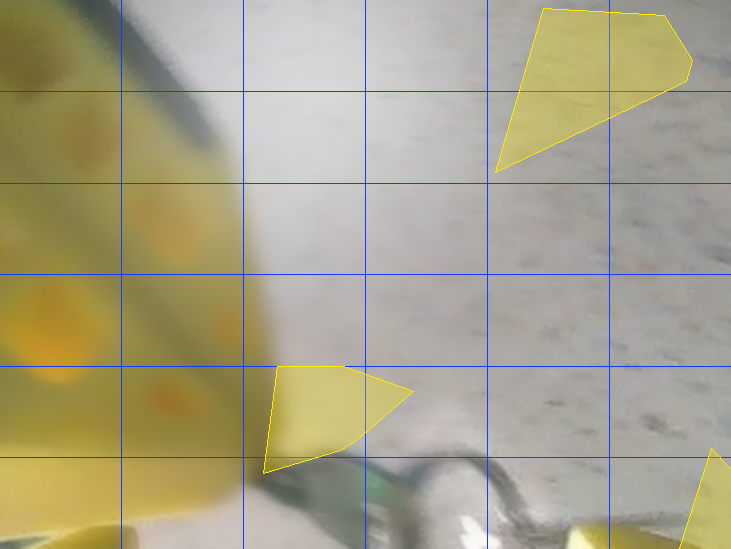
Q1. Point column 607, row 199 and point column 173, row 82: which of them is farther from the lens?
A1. I'd go with point column 607, row 199.

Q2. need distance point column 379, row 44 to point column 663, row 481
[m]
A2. 0.136 metres

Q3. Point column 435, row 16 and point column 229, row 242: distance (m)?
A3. Roughly 0.160 metres.

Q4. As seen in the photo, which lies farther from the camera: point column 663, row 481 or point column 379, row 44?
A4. The farther one is point column 379, row 44.

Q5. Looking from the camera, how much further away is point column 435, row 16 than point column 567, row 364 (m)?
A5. Point column 435, row 16 is 0.036 metres farther back.

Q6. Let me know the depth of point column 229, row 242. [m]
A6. It's 0.115 metres away.

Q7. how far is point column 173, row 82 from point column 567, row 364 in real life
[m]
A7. Best guess: 0.132 metres.

